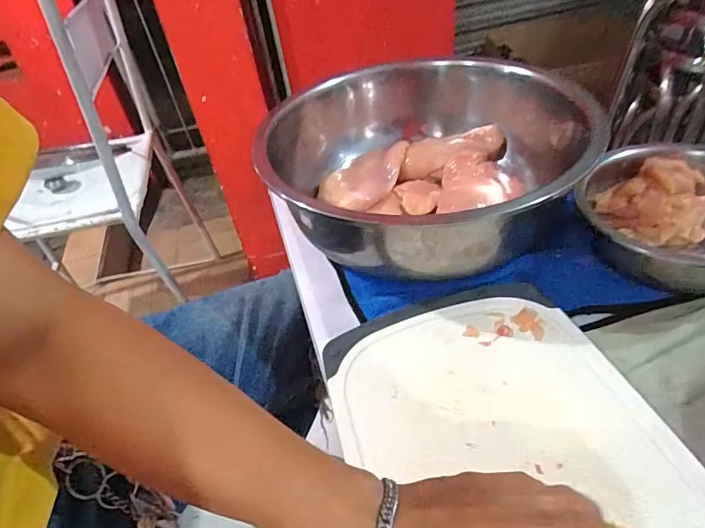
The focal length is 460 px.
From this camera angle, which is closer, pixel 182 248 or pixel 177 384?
pixel 177 384

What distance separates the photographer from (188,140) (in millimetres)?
2193

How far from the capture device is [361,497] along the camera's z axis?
0.842 feet

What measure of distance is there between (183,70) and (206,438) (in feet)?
2.590

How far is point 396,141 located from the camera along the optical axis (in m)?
0.650

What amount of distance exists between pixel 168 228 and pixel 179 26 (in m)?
1.151

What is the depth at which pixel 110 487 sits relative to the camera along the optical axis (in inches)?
13.66

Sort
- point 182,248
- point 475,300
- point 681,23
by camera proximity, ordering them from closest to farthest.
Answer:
point 475,300
point 681,23
point 182,248

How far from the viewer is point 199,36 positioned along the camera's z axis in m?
0.807

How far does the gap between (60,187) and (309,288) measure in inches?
27.90

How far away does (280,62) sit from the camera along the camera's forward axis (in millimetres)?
983

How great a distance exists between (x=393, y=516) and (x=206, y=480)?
0.338 feet

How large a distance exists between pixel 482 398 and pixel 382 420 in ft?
0.281

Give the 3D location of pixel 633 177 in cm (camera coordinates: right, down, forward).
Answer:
(30.1, -9.2, 49.6)

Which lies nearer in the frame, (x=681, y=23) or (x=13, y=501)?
(x=13, y=501)

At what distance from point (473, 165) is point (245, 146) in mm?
494

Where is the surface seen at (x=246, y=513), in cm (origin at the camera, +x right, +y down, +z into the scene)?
(-5.7, 13.6, 25.2)

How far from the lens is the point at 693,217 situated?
0.461m

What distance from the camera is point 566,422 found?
0.358 meters

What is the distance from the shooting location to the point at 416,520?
24.8 cm

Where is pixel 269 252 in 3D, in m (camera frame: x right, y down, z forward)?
(-0.194, -0.026, 1.081)

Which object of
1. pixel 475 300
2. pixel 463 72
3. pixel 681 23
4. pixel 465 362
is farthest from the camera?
pixel 681 23

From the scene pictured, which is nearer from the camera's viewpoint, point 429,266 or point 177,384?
point 177,384
